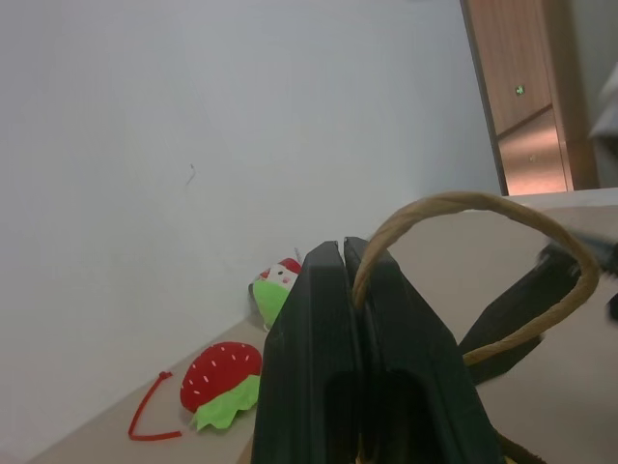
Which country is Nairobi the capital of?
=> Kenya
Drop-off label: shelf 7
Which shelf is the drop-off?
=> The drop-off is shelf 7.
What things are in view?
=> Gripper fingers, tan cord, strawberry-like plush, red and green toy, red string, wall, door
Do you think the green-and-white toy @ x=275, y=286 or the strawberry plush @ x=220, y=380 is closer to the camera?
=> The strawberry plush is in front.
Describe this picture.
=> Dark gripper fingers hold a tan cord loop over a pale surface, with a red and green strawberry-like plush, another red and green toy and a red string near a white wall.
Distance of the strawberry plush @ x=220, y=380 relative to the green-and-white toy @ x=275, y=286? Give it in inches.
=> About 6.6 inches, straight-line.
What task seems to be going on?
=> The gripper seems to be holding or moving an object by its tan cord handle.
